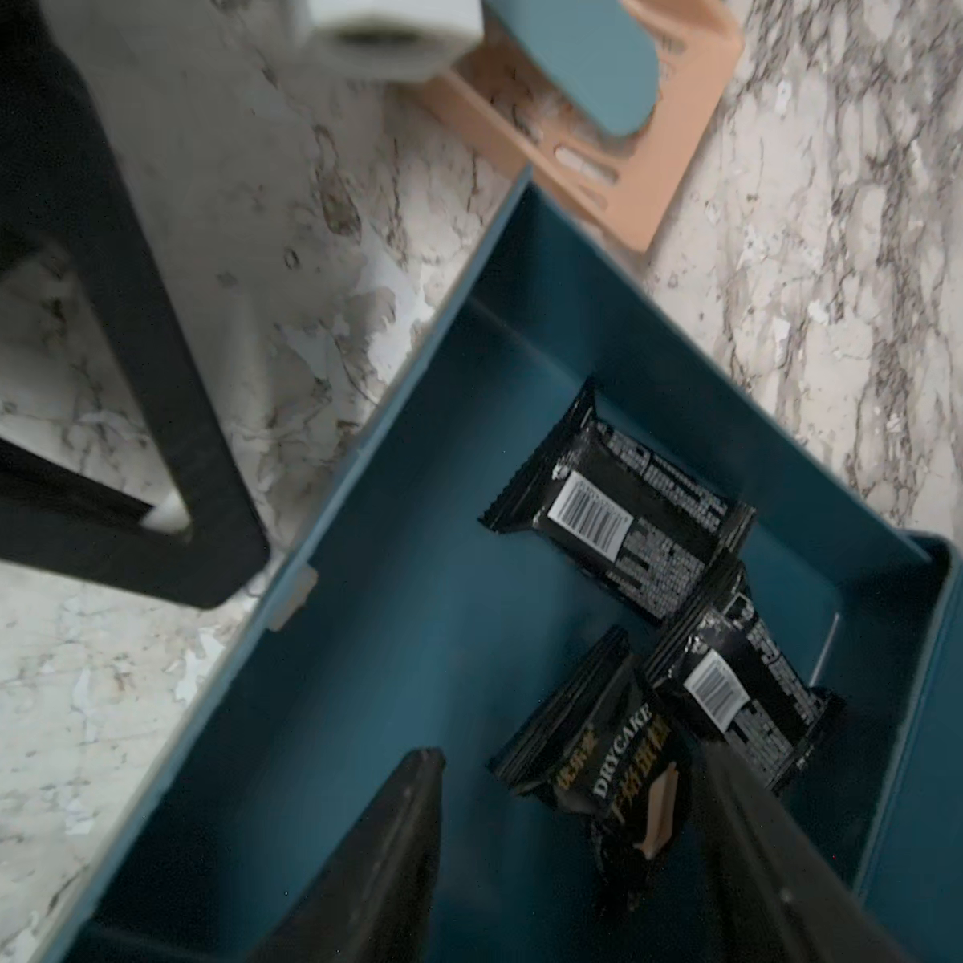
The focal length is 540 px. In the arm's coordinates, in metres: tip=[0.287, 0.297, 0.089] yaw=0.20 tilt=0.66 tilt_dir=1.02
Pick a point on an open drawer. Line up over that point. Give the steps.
Open drawer: pixel (382, 667)
Going straight down, the gripper lands at: (442, 660)
Offset right in the image ≈ -0.017 m
Offset up in the image ≈ 0.000 m
Image right, in the arm's axes = (cos(yaw), sin(yaw)) = (cos(0.20), sin(0.20)) = (0.980, 0.199)
Image up, in the arm's axes = (-sin(yaw), cos(yaw)) = (-0.199, 0.980)
Move = offset right * image right + offset up * image up = -0.017 * (0.980, 0.199) + 0.000 * (-0.199, 0.980) = (-0.017, -0.003) m
Target = tip + move = (0.287, 0.297) + (-0.017, -0.003) = (0.270, 0.294) m
Length of the move = sqrt((-0.017)^2 + (-0.003)^2) = 0.017 m
Lined up already (within 0.02 m)? 0.017 < 0.02, so yes
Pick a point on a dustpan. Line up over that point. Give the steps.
Dustpan: pixel (689, 99)
Going straight down, the gripper lands at: (442, 660)
Offset right in the image ≈ 0.076 m
Offset up in the image ≈ 0.167 m
Image right, in the arm's axes = (cos(yaw), sin(yaw)) = (cos(0.20), sin(0.20)) = (0.980, 0.199)
Image up, in the arm's axes = (-sin(yaw), cos(yaw)) = (-0.199, 0.980)
Move = offset right * image right + offset up * image up = 0.076 * (0.980, 0.199) + 0.167 * (-0.199, 0.980) = (0.041, 0.179) m
Target = tip + move = (0.287, 0.297) + (0.041, 0.179) = (0.328, 0.476) m
Length of the move = sqrt(0.041^2 + 0.179^2) = 0.184 m
Lined up already (within 0.02 m)? 0.184 >= 0.02, so no
